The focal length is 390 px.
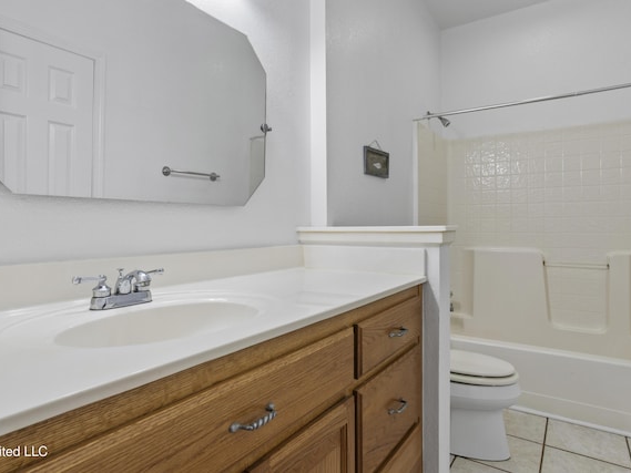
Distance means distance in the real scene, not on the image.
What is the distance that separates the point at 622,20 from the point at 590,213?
127cm

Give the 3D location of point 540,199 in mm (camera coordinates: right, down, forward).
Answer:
(1582, -258, 2818)

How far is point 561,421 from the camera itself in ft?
6.89

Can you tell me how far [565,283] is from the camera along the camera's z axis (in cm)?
267

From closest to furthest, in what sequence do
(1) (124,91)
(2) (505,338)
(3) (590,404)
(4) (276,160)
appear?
(1) (124,91) → (4) (276,160) → (3) (590,404) → (2) (505,338)

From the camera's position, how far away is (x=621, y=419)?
1984 millimetres

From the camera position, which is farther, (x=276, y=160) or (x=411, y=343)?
(x=276, y=160)

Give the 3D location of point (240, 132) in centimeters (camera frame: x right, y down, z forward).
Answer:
(-27, -37, 141)

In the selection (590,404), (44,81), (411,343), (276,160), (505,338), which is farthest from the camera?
(505,338)

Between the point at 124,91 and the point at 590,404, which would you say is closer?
the point at 124,91

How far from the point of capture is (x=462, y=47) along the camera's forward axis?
10.4 feet

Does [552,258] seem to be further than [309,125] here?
Yes

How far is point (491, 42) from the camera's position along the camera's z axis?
10.0 ft

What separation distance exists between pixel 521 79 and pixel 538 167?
683 millimetres

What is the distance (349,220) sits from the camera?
6.50 ft

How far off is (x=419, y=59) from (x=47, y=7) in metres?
2.48

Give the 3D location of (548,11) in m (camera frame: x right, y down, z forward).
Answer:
(1.66, -1.61, 2.86)

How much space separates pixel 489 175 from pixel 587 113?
2.32ft

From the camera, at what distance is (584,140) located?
8.85 ft

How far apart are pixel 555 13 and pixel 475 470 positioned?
2.99 meters

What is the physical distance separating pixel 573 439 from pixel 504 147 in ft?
6.39

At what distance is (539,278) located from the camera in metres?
2.60

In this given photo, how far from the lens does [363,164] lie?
211cm
